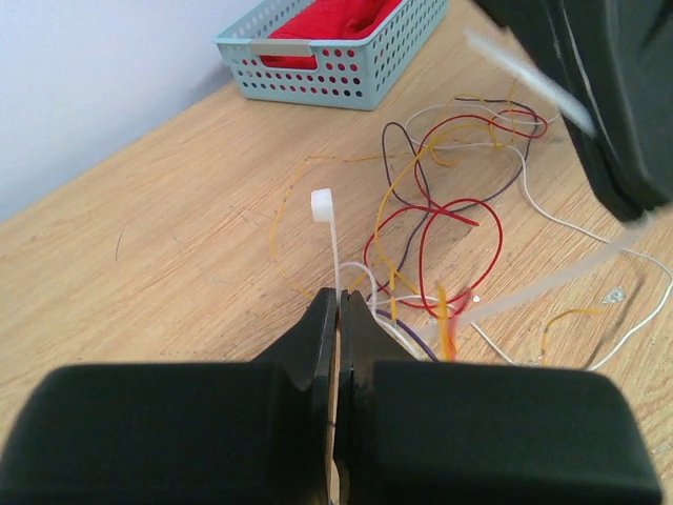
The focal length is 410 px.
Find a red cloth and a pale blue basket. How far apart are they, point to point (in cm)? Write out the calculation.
Red cloth: at (338, 20), depth ≈ 52.5 cm
Pale blue basket: at (355, 73), depth ≈ 42.9 cm
Gap in the image plane ≈ 11.2 cm
Depth gap = 52.5 − 42.9 = 9.6 cm
Total distance = √(gap in the image plane² + depth gap²) = √(11.2² + 9.6²) = 14.8 cm
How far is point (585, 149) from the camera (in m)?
0.100
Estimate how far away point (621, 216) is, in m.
0.096
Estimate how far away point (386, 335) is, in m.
0.098
